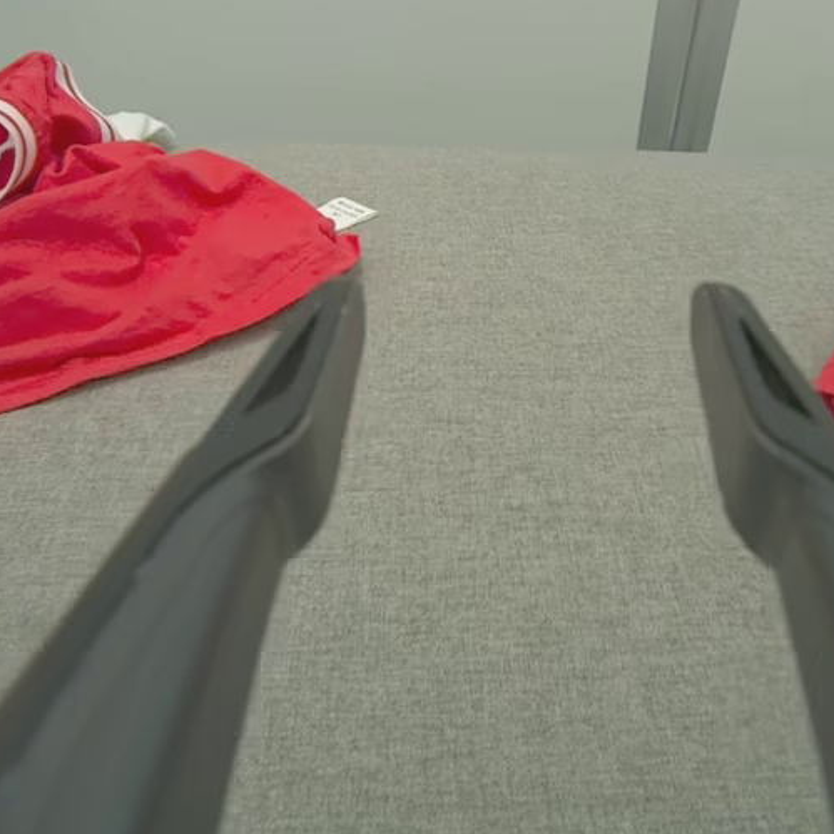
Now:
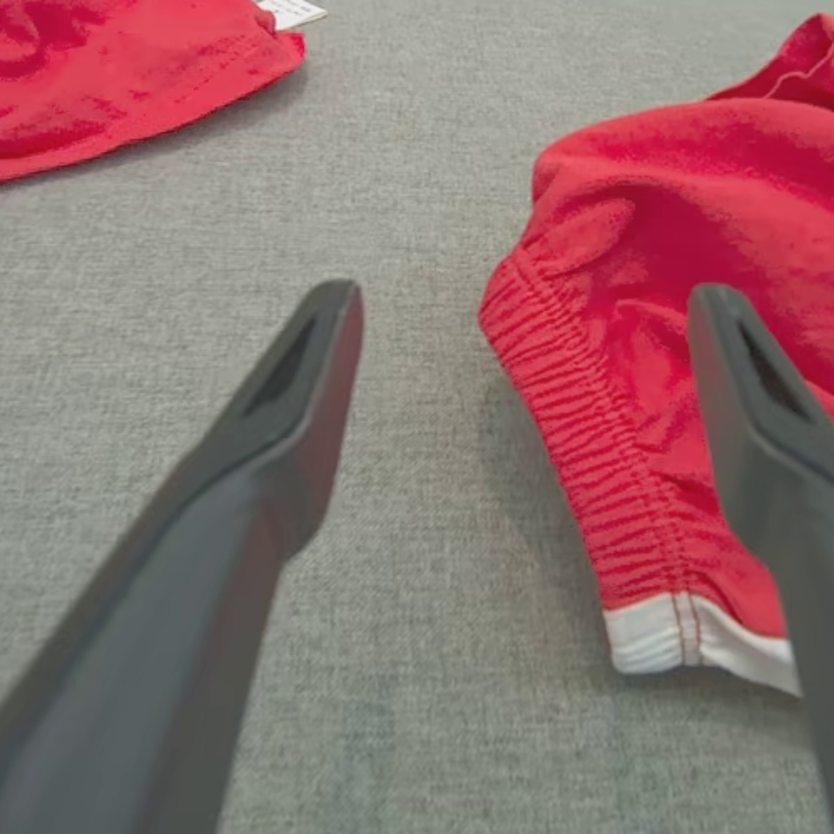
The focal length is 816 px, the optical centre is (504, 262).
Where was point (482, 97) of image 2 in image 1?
[511, 282]
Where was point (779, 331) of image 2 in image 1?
hidden
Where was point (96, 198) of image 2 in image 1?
[186, 386]
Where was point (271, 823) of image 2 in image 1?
out of view
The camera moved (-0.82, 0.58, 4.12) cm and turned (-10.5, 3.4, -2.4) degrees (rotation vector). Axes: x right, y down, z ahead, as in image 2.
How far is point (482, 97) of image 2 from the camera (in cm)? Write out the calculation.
Same point in image 1: (511, 282)
Lens distortion: small
With the camera's turn undone = (511, 282) rotated by (10.5, -3.4, 2.4) degrees = (465, 131)
Shift in y = 131 - 97 = 34 px
Pixels from centre = 131 - 262 = -131 px
Depth = (focal length * move down - pixels from centre * move ahead) / shift = (816 * 0.58 - (-131) * 4.12) / 34 = (473.28 - (-539.72)) / 34 = 1013 / 34 = 29.8 cm
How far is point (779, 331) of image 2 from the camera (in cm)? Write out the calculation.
Same point in image 1: hidden, so can't triangulate
Depth: about 17.3 cm
